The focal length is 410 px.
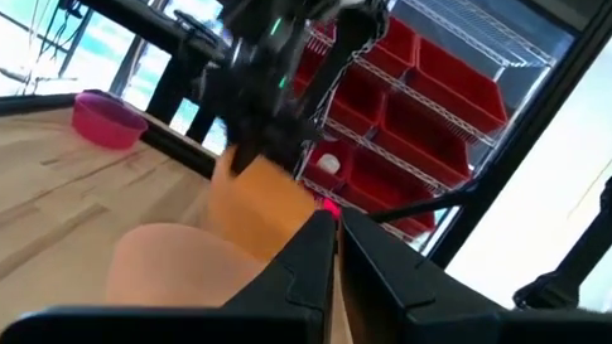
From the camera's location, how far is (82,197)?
1.543 feet

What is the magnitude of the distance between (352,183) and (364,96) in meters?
0.509

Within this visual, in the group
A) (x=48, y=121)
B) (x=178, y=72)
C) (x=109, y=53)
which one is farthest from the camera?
(x=109, y=53)

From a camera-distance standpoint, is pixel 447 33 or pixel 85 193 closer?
pixel 85 193

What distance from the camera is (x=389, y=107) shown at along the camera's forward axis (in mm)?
2409

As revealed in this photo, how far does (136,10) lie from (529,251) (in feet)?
9.691

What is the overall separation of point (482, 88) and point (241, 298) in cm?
269.8

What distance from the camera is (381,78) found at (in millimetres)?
2287

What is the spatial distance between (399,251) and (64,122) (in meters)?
0.680

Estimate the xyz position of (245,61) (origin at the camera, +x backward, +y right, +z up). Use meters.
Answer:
(-0.438, -0.066, 0.121)

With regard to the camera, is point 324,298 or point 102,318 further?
point 324,298

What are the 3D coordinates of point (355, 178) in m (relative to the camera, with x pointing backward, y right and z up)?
(-2.368, 0.279, -0.035)

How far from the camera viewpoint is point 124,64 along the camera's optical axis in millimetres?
3239

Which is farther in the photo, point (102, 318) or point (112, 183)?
point (112, 183)

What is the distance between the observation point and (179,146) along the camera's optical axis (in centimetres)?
78.7

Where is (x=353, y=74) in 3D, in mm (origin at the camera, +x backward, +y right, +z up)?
(-2344, 273, 558)

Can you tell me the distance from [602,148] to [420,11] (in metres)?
1.520

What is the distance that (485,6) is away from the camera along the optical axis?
8.712ft

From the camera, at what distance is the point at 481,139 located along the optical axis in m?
2.475

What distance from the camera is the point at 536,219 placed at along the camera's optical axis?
293.3 centimetres

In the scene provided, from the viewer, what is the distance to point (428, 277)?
0.068m

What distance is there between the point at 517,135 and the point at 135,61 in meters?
3.121

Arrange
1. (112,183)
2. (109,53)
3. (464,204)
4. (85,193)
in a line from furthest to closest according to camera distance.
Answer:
(109,53) > (464,204) > (112,183) > (85,193)
